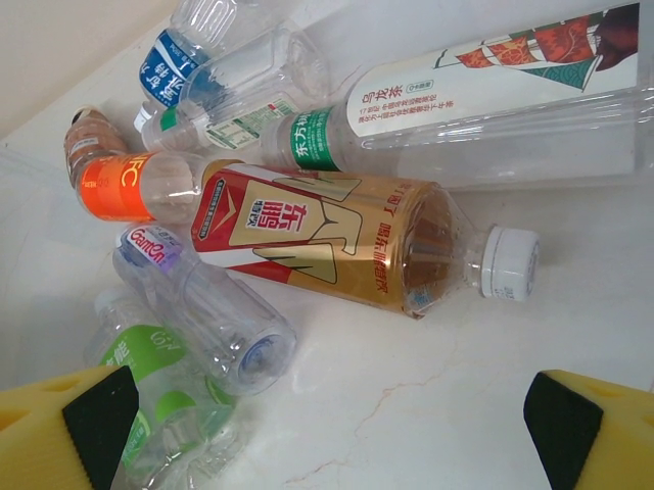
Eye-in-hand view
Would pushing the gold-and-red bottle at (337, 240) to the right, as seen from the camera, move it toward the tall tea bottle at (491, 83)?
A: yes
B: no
A: yes
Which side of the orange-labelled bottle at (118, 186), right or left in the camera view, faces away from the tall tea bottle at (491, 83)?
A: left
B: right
A: left
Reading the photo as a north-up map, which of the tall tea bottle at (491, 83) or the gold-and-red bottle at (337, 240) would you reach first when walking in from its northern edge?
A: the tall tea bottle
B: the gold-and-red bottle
A: the tall tea bottle
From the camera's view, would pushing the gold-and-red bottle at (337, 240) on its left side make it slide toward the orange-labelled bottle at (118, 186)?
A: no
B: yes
A: no
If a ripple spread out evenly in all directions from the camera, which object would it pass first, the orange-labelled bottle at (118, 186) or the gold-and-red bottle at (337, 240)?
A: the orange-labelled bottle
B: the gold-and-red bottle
B: the gold-and-red bottle
